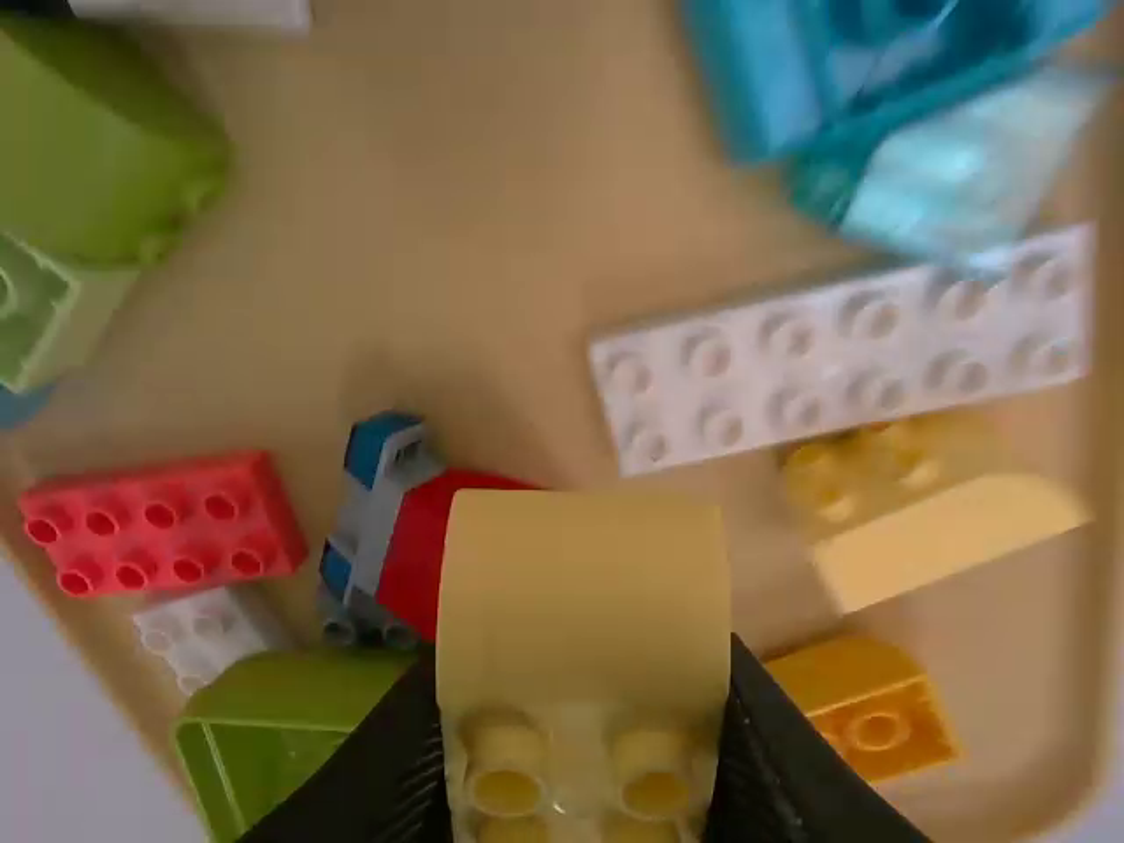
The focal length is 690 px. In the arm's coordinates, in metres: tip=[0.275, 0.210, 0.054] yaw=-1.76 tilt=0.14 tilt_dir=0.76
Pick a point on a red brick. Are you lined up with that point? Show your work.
Red brick: pixel (165, 525)
Where the gripper would land: (580, 676)
Error right in the picture ≈ -0.113 m
Error up in the picture ≈ -0.018 m (as if seen from straight overhead; perspective puts the point's pixel above the landing spot)
Picture right, in the arm's axes = (cos(yaw), sin(yaw)) = (cos(-1.76), sin(-1.76)) = (-0.188, -0.982)
Picture up, in the arm's axes = (-sin(yaw), cos(yaw)) = (0.982, -0.188)
Move = error right * picture right + error up * picture up = -0.113 * (-0.188, -0.982) + (-0.018) * (0.982, -0.188) = (0.004, 0.114) m
New position = tip + move = (0.275, 0.210) + (0.004, 0.114) = (0.279, 0.324) m
Length of the move = sqrt(0.004^2 + 0.114^2) = 0.114 m
Lined up (within 0.02 m)? 0.114 >= 0.02, so no
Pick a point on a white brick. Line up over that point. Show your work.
White brick: pixel (843, 353)
Where the gripper would land: (580, 676)
Error right in the picture ≈ 0.049 m
Error up in the picture ≈ 0.029 m
Picture right, in the arm's axes = (cos(yaw), sin(yaw)) = (cos(-1.76), sin(-1.76)) = (-0.188, -0.982)
Picture up, in the arm's axes = (-sin(yaw), cos(yaw)) = (0.982, -0.188)
Move = error right * picture right + error up * picture up = 0.049 * (-0.188, -0.982) + 0.029 * (0.982, -0.188) = (0.019, -0.054) m
New position = tip + move = (0.275, 0.210) + (0.019, -0.054) = (0.294, 0.156) m
Length of the move = sqrt(0.019^2 + (-0.054)^2) = 0.057 m
Lined up to begin with (within 0.02 m)? 0.057 >= 0.02, so no
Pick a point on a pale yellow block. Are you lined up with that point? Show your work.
Pale yellow block: pixel (582, 608)
Where the gripper would land: (580, 676)
Error right in the picture ≈ 0.002 m
Error up in the picture ≈ 0.020 m
Picture right, in the arm's axes = (cos(yaw), sin(yaw)) = (cos(-1.76), sin(-1.76)) = (-0.188, -0.982)
Picture up, in the arm's axes = (-sin(yaw), cos(yaw)) = (0.982, -0.188)
Move = error right * picture right + error up * picture up = 0.002 * (-0.188, -0.982) + 0.020 * (0.982, -0.188) = (0.019, -0.006) m
New position = tip + move = (0.275, 0.210) + (0.019, -0.006) = (0.294, 0.204) m
Length of the move = sqrt(0.019^2 + (-0.006)^2) = 0.01992 m
Lined up (within 0.02 m)? 0.01992 < 0.02, so yes
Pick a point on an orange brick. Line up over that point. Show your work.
Orange brick: pixel (871, 706)
Where the gripper would land: (580, 676)
Error right in the picture ≈ 0.067 m
Error up in the picture ≈ -0.063 m
Picture right, in the arm's axes = (cos(yaw), sin(yaw)) = (cos(-1.76), sin(-1.76)) = (-0.188, -0.982)
Picture up, in the arm's axes = (-sin(yaw), cos(yaw)) = (0.982, -0.188)
Move = error right * picture right + error up * picture up = 0.067 * (-0.188, -0.982) + (-0.063) * (0.982, -0.188) = (-0.074, -0.054) m
New position = tip + move = (0.275, 0.210) + (-0.074, -0.054) = (0.201, 0.156) m
Length of the move = sqrt((-0.074)^2 + (-0.054)^2) = 0.092 m
Lined up to begin with (within 0.02 m)? 0.092 >= 0.02, so no
